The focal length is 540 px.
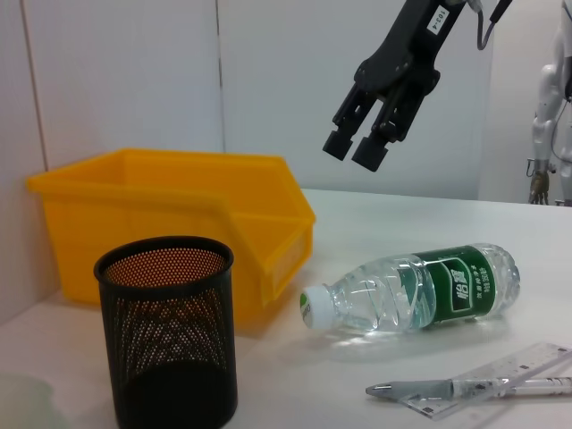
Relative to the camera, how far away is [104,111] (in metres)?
0.584

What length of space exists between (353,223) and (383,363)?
1.035 ft

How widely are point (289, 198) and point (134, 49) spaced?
267mm

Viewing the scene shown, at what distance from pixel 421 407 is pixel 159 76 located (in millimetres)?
508

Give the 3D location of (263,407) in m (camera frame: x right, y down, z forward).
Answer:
(-0.011, 0.126, 0.360)

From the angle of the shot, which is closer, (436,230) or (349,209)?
(436,230)

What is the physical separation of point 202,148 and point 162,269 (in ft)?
1.539

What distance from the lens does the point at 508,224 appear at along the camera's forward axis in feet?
2.253

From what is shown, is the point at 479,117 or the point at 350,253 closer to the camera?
the point at 350,253

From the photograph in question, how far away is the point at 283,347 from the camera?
16.89 inches

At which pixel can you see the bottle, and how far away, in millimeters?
[420,290], 425 millimeters

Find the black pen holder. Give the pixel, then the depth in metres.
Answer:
(171, 332), 0.313 metres

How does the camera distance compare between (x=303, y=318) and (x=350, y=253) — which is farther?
(x=350, y=253)

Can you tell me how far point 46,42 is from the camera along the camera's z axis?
49.7 cm

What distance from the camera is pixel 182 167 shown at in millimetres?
559

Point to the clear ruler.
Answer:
(518, 370)

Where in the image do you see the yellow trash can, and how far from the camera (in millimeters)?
(180, 206), 427 millimeters

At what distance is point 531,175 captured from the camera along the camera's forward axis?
7.269 feet

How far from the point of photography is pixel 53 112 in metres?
0.512

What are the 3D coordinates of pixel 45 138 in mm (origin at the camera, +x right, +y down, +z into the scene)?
(-216, -73, 505)

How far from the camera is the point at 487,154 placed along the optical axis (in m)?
2.276
